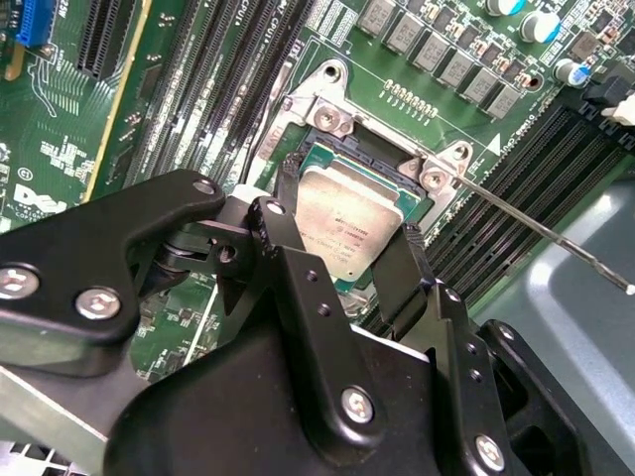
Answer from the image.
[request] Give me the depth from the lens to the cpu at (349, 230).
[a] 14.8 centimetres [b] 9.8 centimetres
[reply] a
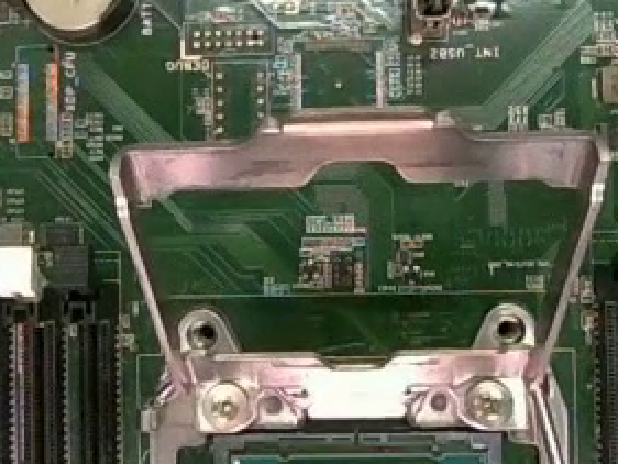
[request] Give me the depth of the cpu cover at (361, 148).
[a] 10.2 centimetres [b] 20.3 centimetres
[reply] a
